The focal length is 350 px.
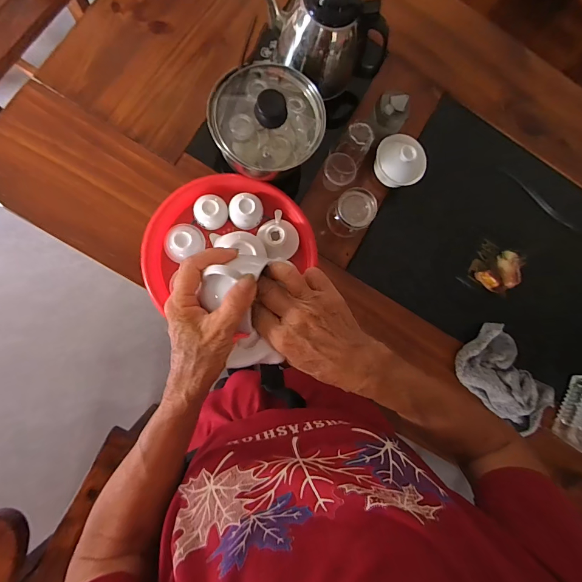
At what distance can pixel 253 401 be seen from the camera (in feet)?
1.444

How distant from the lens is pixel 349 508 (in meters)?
0.248

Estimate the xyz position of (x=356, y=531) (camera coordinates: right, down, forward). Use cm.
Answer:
(4.3, 15.9, 22.8)

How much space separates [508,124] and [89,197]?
78.0cm

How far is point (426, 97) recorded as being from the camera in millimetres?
628

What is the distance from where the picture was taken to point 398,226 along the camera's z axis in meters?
0.616

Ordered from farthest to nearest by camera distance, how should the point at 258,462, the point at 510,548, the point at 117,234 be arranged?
the point at 117,234
the point at 258,462
the point at 510,548

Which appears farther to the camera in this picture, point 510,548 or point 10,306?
point 10,306

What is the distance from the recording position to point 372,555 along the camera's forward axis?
212mm

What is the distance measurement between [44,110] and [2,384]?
1.021 metres

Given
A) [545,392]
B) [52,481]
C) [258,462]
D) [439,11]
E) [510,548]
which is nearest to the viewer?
[510,548]

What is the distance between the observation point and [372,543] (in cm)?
21.9

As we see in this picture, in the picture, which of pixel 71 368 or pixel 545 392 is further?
pixel 71 368

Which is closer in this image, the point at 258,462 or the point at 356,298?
the point at 258,462

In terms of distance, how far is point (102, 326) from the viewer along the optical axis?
45.51 inches

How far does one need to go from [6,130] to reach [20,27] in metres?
0.610

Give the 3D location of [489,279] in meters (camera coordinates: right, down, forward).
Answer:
(0.344, -0.019, 0.597)

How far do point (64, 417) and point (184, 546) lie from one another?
1117mm

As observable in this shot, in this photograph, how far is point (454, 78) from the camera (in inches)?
27.22

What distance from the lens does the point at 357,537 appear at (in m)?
0.224

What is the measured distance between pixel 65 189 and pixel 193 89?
0.256m

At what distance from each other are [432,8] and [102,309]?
3.904 ft

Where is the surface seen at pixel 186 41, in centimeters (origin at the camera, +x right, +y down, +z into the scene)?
(-17.3, -41.5, 57.4)
